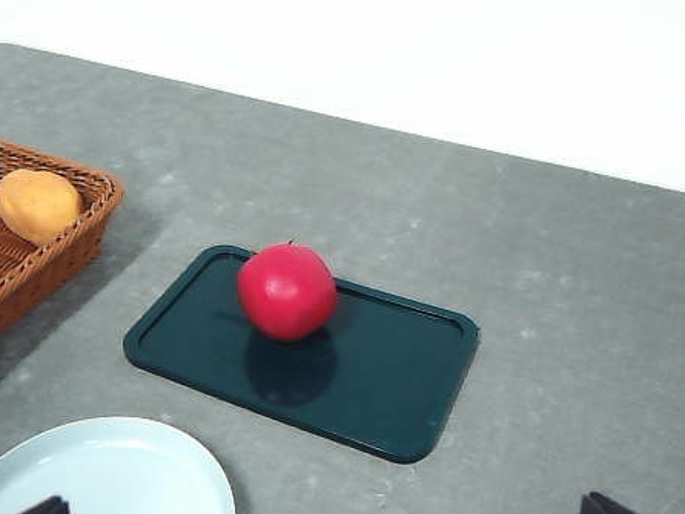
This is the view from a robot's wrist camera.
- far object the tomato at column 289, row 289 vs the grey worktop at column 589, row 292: the grey worktop
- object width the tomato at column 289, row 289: 3 inches
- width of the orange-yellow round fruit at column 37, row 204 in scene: 3 inches
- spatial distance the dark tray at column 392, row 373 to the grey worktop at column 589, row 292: 8 inches
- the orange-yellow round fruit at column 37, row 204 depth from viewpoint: 24 inches
